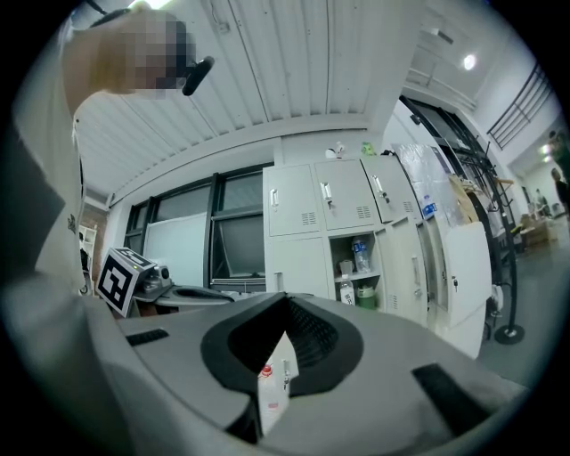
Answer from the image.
[request] How big is the depth gap between the spot at (189, 264) and the spot at (321, 263)? Tell me briefly.
[reply] Roughly 93.5 centimetres farther from the camera.
[request] Identify whichever of the spot at (322, 116) and the spot at (201, 207) lies farther from the camera. Tell me briefly.
[reply] The spot at (201, 207).
[request] What's the z-distance of the spot at (379, 161) from the camera? Tell me briefly.
[reply] About 68.7 centimetres from the camera.
